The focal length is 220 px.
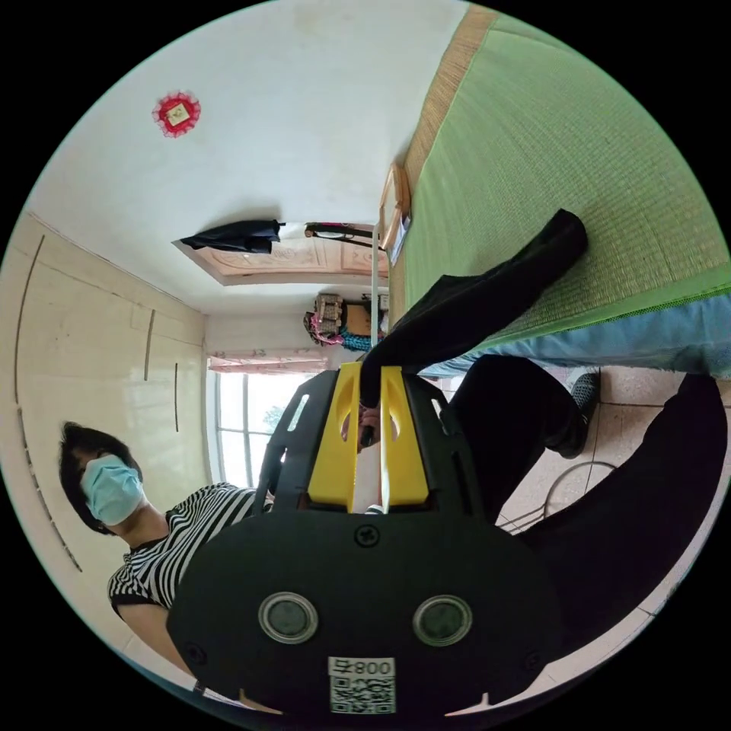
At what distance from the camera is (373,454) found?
3.334 meters

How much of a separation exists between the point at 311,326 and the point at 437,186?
98.69 inches

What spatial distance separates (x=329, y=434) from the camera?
78 mm

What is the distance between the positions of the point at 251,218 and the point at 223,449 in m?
3.933

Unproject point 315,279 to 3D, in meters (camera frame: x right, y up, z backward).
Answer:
(-0.620, 1.063, -2.287)

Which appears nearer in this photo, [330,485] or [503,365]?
[330,485]

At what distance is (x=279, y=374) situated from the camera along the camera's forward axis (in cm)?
322.4

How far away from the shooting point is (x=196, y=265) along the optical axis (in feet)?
5.194

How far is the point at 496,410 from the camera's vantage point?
1.139ft

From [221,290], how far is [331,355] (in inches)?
73.25

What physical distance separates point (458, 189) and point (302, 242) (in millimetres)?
1597

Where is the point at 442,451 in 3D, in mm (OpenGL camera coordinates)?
(26, -29, -72)

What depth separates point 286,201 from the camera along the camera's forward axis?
1.031 meters

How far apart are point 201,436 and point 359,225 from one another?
4.074m

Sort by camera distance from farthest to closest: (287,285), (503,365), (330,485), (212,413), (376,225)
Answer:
(212,413) → (287,285) → (376,225) → (503,365) → (330,485)

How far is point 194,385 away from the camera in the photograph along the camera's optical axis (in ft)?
9.561

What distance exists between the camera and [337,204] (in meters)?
1.110

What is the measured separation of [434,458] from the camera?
0.231 ft

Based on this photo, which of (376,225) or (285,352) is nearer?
(376,225)

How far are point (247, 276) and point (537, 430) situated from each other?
284.8cm

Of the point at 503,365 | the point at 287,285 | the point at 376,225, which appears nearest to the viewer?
the point at 503,365

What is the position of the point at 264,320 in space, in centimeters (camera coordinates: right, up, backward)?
(-169.6, 83.5, -317.2)
